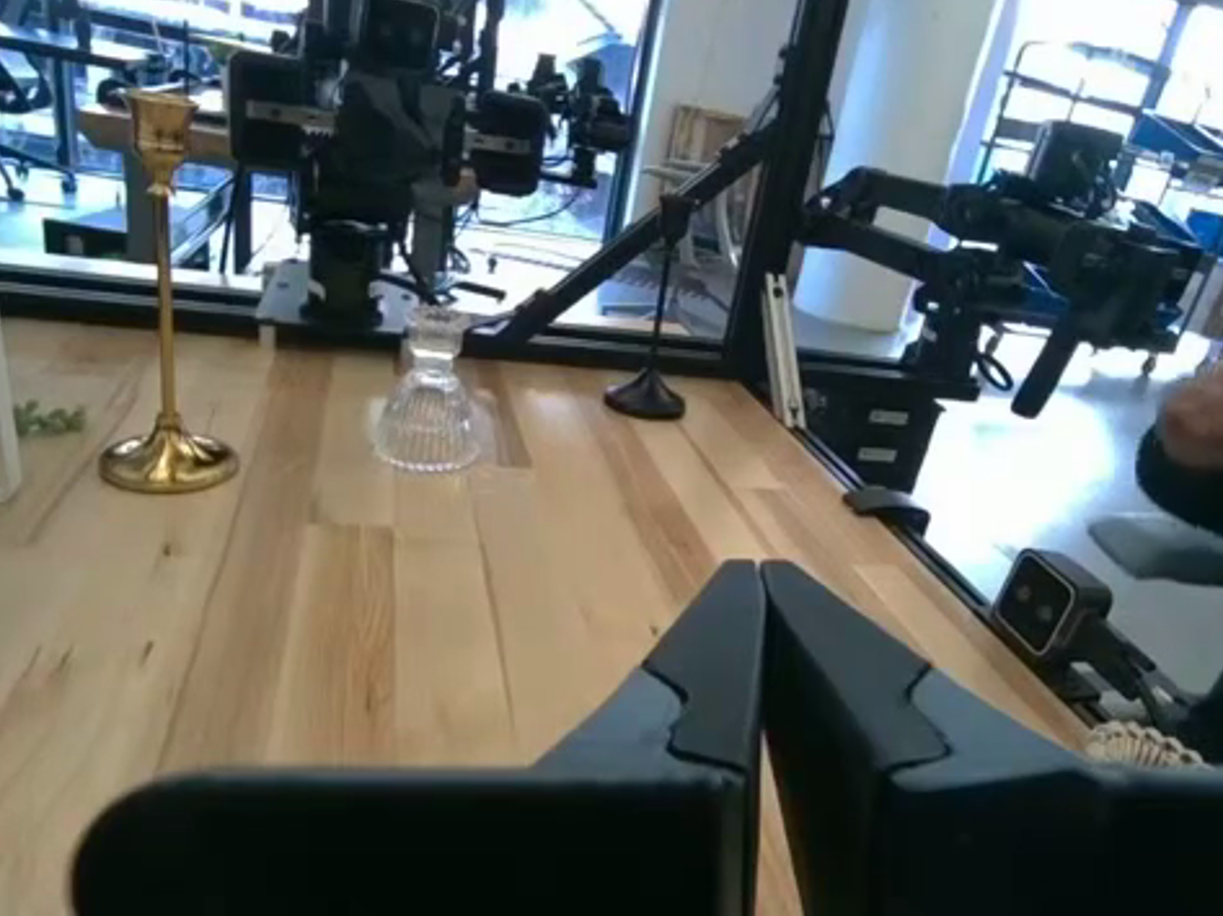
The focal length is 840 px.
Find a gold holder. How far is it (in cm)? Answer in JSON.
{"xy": [171, 461], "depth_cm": 45.3}
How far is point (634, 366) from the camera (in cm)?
78.8
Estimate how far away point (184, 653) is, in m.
0.34
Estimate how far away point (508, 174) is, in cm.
57.6
